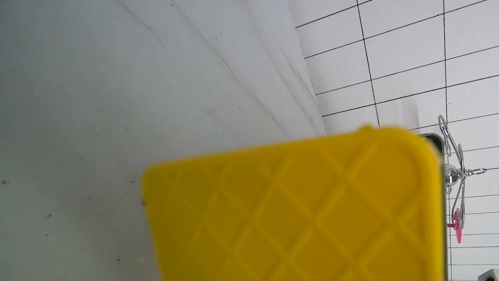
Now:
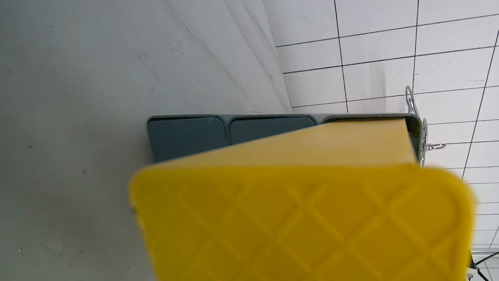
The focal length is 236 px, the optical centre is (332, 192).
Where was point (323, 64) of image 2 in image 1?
[358, 105]
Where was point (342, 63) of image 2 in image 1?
[375, 101]
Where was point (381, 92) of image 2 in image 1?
[415, 124]
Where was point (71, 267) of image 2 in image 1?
[152, 278]
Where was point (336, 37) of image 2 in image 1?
[369, 80]
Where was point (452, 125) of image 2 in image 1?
[493, 150]
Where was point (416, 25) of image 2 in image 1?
[444, 59]
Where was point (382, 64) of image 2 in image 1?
[414, 98]
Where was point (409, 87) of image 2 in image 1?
[441, 116]
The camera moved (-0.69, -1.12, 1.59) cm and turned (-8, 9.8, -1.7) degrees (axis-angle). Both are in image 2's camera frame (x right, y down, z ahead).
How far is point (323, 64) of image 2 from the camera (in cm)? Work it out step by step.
Match in image 1: (358, 105)
Lens distortion: small, but non-square pixels can throw off triangulation
Depth ~ 53.6 cm
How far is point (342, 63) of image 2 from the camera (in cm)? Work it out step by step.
Match in image 1: (375, 101)
Lens distortion: small, but non-square pixels can throw off triangulation
Depth ~ 53.2 cm
